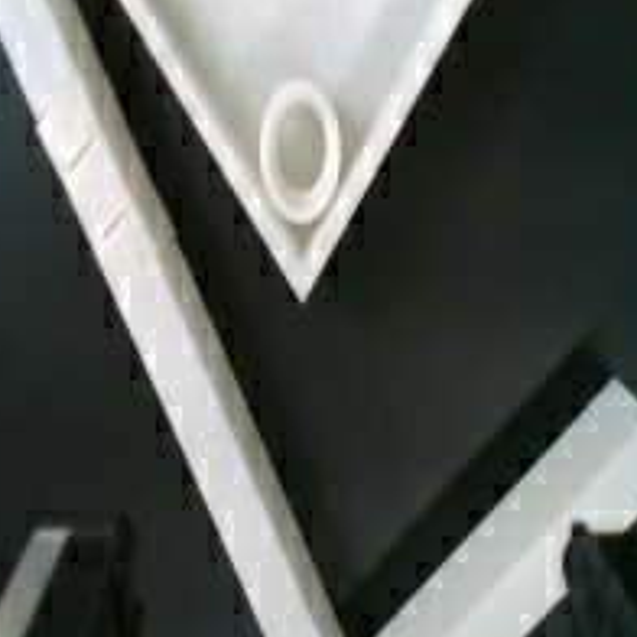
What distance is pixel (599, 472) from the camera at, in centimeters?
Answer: About 23.3 cm.
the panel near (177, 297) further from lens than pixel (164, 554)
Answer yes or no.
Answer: No
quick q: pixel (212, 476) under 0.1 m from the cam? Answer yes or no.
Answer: No
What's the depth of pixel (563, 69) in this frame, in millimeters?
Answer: Looks like 228 mm.
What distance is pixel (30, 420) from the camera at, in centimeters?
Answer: I'd estimate 24.7 cm.
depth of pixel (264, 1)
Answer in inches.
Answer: The depth is 8.7 in.
